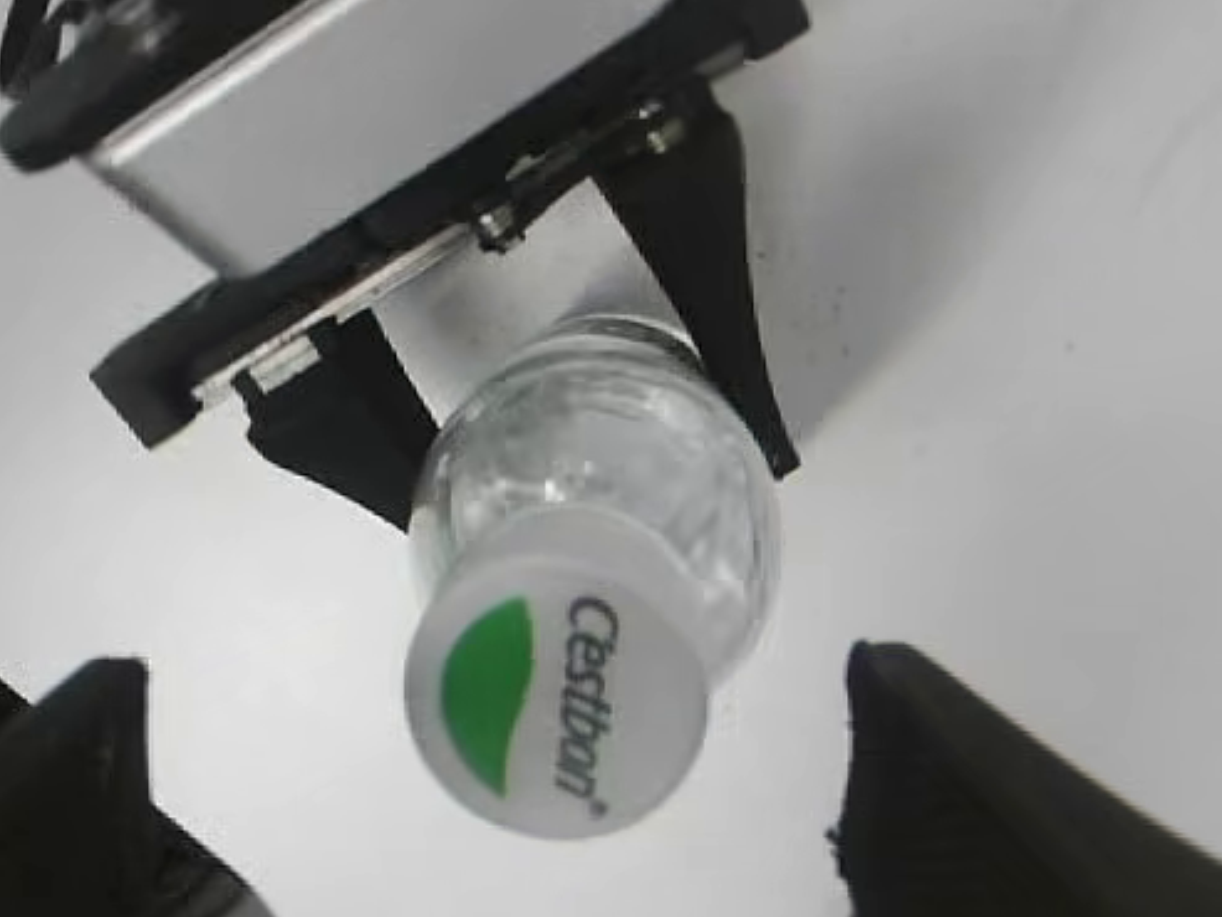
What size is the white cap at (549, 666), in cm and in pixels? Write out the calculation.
True size ~ 3.2 cm
Opposite edges: (511, 527), (595, 833)
Apparent size = sqrt((595 - 511)**2 + (833 - 527)**2) = 317 px
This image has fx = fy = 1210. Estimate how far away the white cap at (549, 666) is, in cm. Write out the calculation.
Distance from the camera = focal length * true size / apparent size = 1210 * 3.2 / 317 = 12.2 cm
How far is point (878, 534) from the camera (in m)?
0.286
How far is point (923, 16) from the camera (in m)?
0.259
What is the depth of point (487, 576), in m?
0.118
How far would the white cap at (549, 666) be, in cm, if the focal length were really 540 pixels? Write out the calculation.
Distance from the camera = focal length * true size / apparent size = 540 * 3.2 / 317 = 5.5 cm
